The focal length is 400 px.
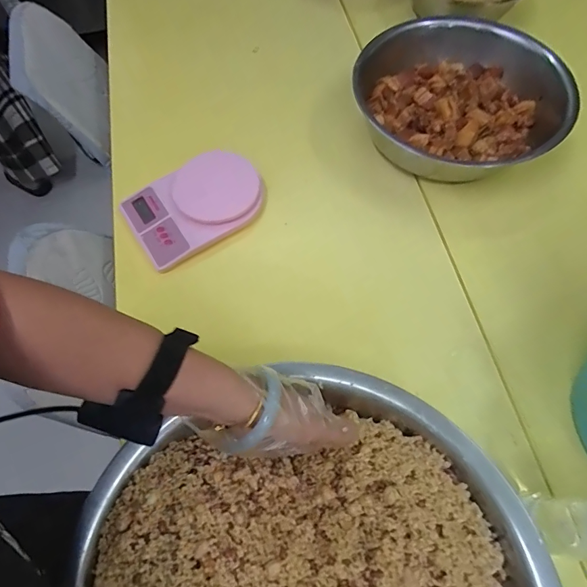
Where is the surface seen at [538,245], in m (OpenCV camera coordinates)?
(0.363, -0.068, 0.653)

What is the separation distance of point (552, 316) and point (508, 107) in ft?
1.153

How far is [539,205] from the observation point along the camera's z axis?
668 mm

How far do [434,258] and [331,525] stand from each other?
43.0cm

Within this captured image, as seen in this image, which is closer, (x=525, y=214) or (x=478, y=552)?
(x=478, y=552)

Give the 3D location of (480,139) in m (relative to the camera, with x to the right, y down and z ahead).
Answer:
(0.290, -0.241, 0.688)

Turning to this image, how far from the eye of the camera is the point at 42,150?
1.608m

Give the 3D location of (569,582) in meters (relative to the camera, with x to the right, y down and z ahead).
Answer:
(0.292, 0.312, 0.449)

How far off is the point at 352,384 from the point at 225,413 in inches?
5.70

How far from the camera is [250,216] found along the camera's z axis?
0.639 metres

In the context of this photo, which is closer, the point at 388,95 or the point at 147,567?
the point at 147,567

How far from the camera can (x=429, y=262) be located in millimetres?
646

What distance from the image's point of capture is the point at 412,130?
0.695 m

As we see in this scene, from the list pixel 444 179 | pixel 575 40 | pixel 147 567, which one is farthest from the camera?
pixel 575 40

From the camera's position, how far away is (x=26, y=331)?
24.5cm

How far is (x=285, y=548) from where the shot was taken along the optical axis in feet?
1.118

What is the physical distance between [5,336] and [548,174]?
0.756 m

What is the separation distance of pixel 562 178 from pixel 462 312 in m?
0.265

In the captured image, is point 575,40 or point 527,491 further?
point 575,40

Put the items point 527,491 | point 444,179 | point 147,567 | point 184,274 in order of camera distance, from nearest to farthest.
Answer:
point 147,567, point 527,491, point 184,274, point 444,179

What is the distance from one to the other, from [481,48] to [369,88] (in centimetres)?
18.2

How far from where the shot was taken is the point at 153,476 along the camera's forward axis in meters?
0.362

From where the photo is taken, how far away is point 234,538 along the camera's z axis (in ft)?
1.097
